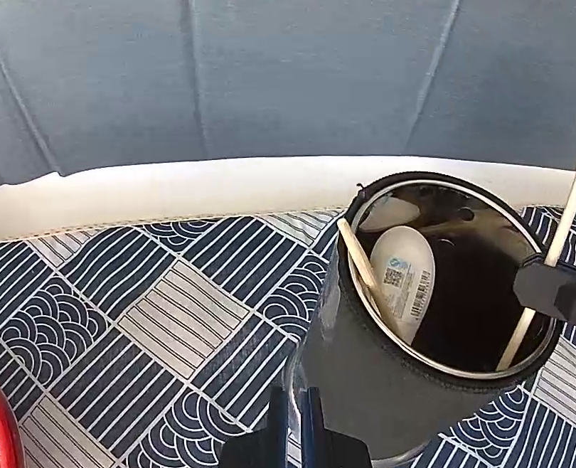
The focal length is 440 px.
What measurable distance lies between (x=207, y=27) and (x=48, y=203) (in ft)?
0.763

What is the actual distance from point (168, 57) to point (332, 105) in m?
0.144

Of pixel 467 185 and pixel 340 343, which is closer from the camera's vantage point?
pixel 340 343

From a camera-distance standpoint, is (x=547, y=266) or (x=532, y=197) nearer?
(x=547, y=266)

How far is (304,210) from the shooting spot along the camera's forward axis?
1.287 feet

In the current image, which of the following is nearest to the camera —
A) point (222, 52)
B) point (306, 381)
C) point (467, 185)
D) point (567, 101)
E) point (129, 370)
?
point (467, 185)

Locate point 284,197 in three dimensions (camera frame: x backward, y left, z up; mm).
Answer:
(-403, 3, 34)

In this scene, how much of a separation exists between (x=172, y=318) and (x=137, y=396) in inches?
2.53

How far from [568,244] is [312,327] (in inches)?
13.76

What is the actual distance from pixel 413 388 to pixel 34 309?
29.0 cm

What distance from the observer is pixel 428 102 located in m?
0.377

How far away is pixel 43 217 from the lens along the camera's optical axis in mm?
390

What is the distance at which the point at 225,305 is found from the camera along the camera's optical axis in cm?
32.4

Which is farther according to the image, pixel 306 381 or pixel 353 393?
pixel 306 381

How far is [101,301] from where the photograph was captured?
12.28 inches

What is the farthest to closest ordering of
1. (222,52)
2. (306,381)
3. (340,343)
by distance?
(222,52) → (306,381) → (340,343)

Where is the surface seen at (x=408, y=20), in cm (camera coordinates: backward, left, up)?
(-30.5, -9.2, 16.9)

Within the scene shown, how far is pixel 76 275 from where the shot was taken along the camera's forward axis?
12.79 inches

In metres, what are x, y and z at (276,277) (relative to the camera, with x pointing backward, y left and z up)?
(-0.343, 0.009, -0.034)

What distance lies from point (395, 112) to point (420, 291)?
8.87 inches

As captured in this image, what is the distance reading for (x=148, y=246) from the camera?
34.6 centimetres

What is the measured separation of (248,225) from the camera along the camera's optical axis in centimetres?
37.1

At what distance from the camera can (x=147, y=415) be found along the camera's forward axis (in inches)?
10.43
